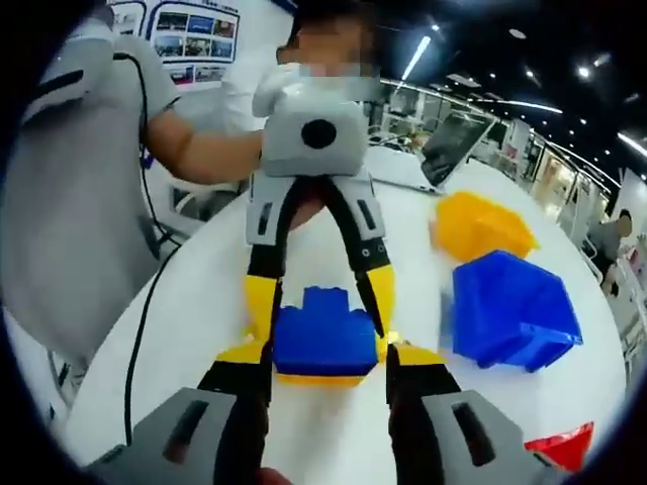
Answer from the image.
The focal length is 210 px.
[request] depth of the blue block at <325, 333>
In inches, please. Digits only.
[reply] 4.6
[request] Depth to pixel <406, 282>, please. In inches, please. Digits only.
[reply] 9.7
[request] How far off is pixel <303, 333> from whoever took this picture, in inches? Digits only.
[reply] 4.6
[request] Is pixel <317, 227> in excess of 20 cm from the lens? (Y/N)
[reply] Y.
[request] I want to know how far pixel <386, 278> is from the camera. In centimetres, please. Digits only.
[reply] 13.8
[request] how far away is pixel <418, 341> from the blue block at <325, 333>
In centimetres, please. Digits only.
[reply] 12.4
